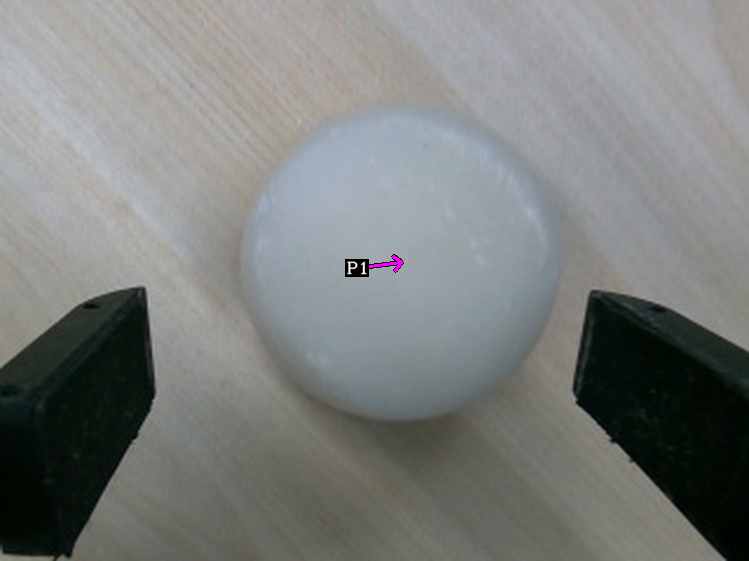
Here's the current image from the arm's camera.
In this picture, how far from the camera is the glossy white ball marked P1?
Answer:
0.100 m
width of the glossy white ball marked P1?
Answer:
0.062 m
